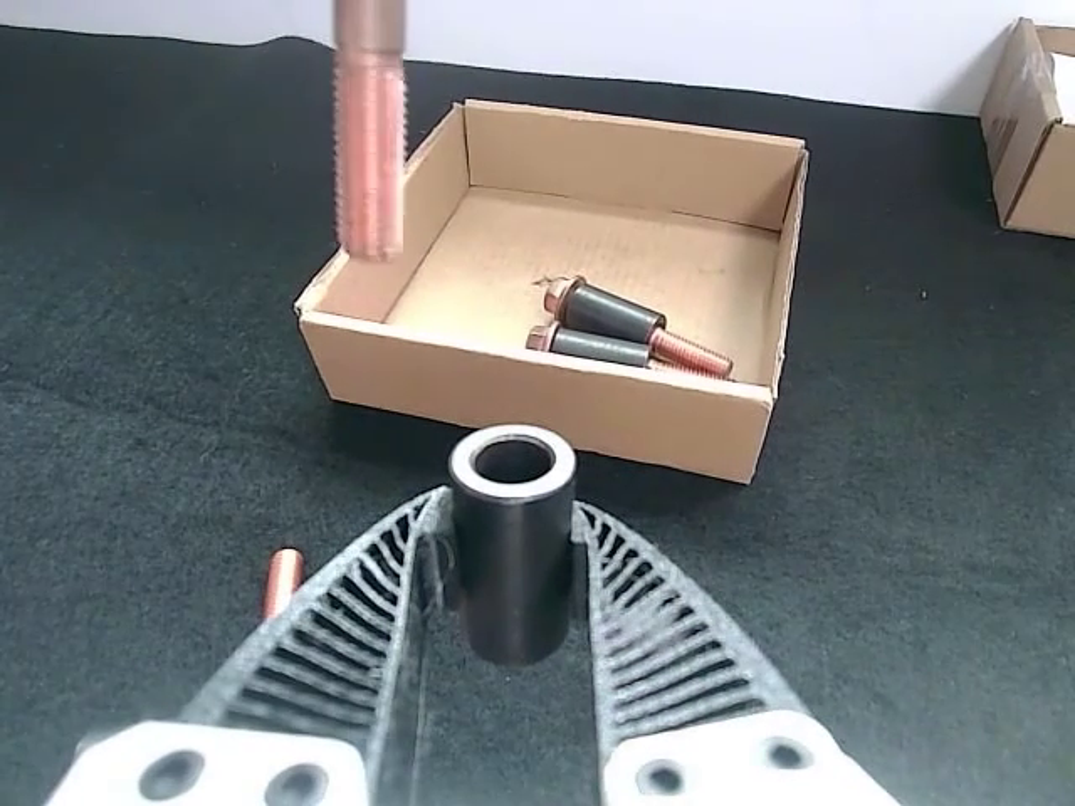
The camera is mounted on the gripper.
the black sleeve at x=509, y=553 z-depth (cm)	11.2
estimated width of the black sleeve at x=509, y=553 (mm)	19
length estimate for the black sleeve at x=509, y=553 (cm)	3.9
